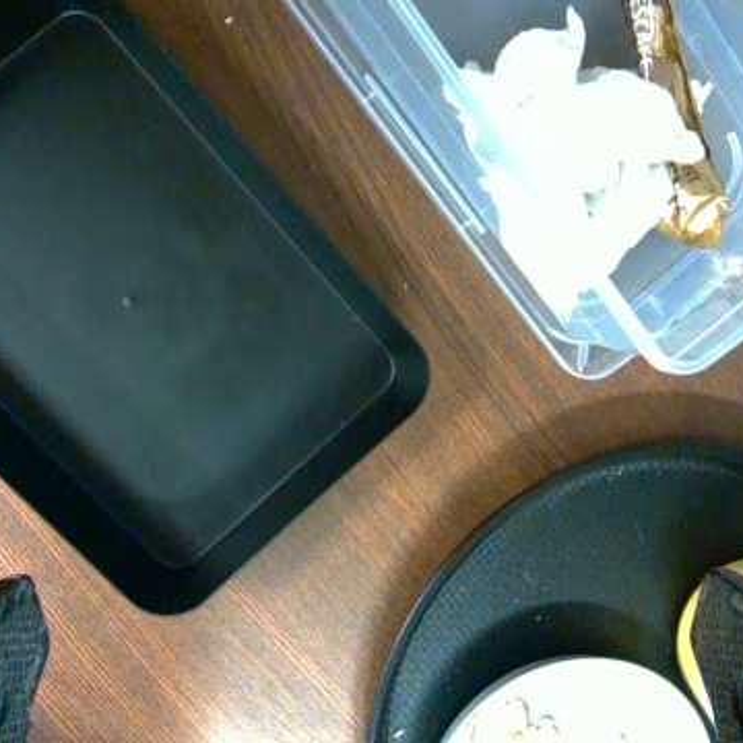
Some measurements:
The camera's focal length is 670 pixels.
(1) Suppose a hand presses on the camera-view right side of the foil wrapper and shoves it sideways; will the foil wrapper go toward the gripper or away from the gripper?
Solution: Toward the gripper
(2) If the gripper was sweeping leftward in the camera view to line up with the foil wrapper and stopped now, which describes its error, overshot or stopped short?
Solution: Overshot
